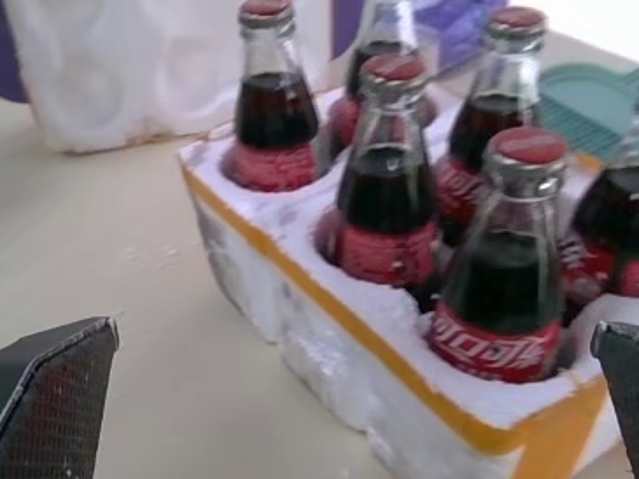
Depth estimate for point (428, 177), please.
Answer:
Roughly 31.3 centimeters.
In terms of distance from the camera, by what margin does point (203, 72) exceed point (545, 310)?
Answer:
About 32.1 centimeters.
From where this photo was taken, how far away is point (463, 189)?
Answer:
It's about 35.5 centimeters away.
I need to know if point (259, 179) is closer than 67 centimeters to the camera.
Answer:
yes
